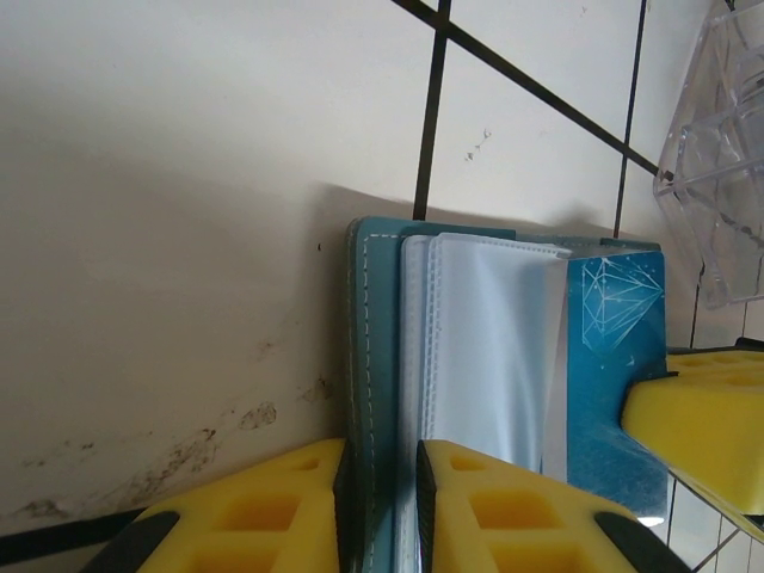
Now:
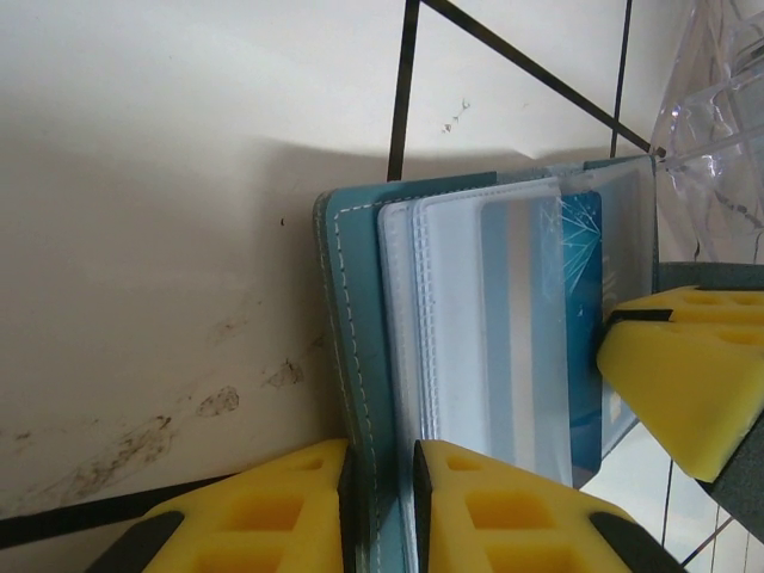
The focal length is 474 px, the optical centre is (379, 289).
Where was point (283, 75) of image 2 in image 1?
[323, 111]
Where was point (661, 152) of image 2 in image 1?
[669, 175]
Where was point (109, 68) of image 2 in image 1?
[172, 108]
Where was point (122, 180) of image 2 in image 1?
[179, 210]
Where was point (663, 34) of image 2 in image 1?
[671, 62]
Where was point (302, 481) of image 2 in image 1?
on the gripper
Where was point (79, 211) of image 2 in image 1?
[142, 239]
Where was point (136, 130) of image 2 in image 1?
[193, 164]
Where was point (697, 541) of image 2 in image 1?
[700, 557]
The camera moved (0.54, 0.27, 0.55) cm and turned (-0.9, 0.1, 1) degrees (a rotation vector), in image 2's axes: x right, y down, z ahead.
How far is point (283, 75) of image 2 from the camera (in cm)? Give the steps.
Match in image 1: (323, 111)
Lens distortion: small
Corrected for the turn = (323, 111) rotated by (0.9, -0.1, -1) degrees = (319, 103)
Disparity in x = 319 - 283 = 36 px
Pixels from centre = 319 - 379 = -60 px
Depth = (focal length · move right - pixels from centre · move ahead) / disparity = (474 · 0.54 - (-60) · 0.55) / 36 = (255.96 - (-33)) / 36 = 288.96 / 36 = 8.0 cm
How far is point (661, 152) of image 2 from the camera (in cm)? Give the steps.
Match in image 1: (669, 175)
Lens distortion: small
Corrected for the turn = (669, 175) rotated by (0.9, -0.1, -1) degrees = (667, 162)
Disparity in y = 162 - 152 = 10 px
Pixels from centre = 162 - 289 = -127 px
Depth = (focal length · move down - pixels from centre · move ahead) / disparity = (474 · 0.27 - (-127) · 0.55) / 10 = (127.98 - (-69.85)) / 10 = 197.83 / 10 = 19.8 cm
